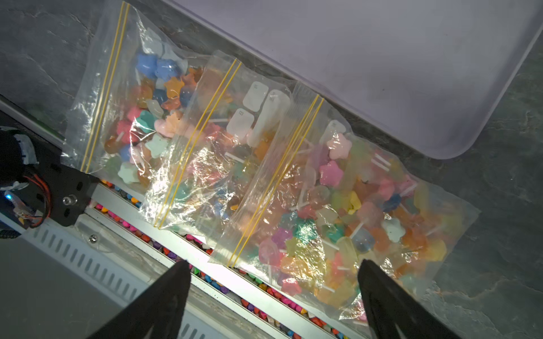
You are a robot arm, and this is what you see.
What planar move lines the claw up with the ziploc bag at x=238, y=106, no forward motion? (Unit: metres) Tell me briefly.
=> Just 0.035 m left and 0.053 m up.
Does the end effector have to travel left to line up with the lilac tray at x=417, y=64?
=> No
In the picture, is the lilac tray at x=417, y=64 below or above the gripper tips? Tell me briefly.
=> In the picture, the lilac tray at x=417, y=64 is above the gripper tips.
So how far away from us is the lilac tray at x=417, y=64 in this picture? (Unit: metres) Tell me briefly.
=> Close to 0.199 m.
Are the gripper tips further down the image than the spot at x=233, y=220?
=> Yes.
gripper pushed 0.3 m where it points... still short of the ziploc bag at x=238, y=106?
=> No
